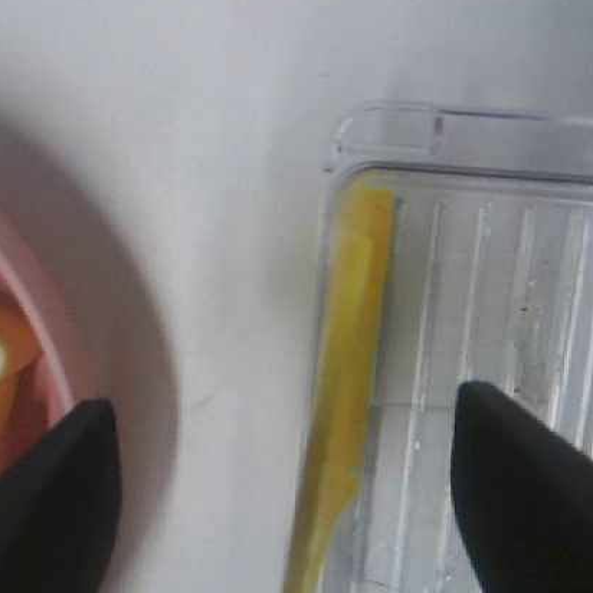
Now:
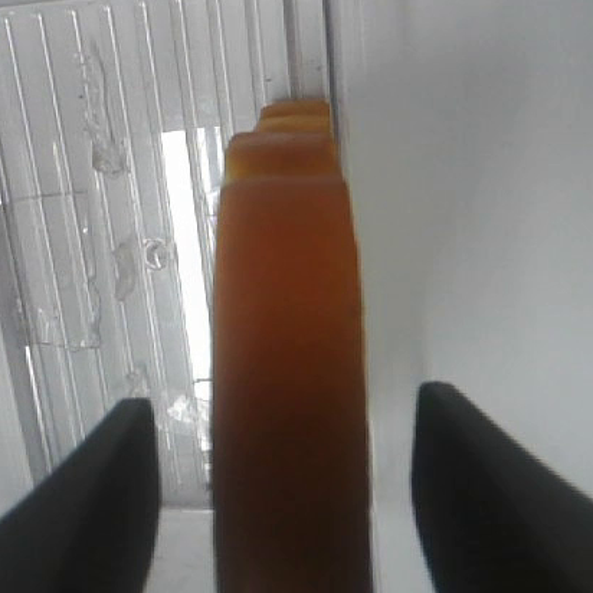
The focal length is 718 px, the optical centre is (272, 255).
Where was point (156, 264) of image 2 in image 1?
hidden
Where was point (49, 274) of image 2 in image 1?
[406, 501]
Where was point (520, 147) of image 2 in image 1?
out of view
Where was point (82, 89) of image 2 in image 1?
[519, 300]
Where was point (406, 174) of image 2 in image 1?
out of view
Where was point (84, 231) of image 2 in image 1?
hidden
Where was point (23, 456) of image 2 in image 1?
out of view
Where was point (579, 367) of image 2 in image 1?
out of view
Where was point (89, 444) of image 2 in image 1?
on the gripper
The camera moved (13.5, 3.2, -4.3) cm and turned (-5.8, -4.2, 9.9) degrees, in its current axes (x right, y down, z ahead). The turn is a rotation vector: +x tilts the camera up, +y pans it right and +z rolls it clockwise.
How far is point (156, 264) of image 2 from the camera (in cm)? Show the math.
Match in image 1: hidden, so can't triangulate
Depth: about 23.4 cm
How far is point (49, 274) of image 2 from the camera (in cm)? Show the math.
Match in image 1: (406, 501)
Lens distortion: small
Corrected for the turn = (406, 501) rotated by (5.8, 4.2, -9.9) degrees = (491, 396)
Disparity in x = 491 - 49 = 442 px
Pixels from centre = 491 - 272 = 219 px
Depth = (focal length * move right - pixels from centre * move ahead) / disparity = (718 * 13.5 - 219 * (-4.3)) / 442 = (9693 - (-941.7)) / 442 = 10634.7 / 442 = 24.1 cm
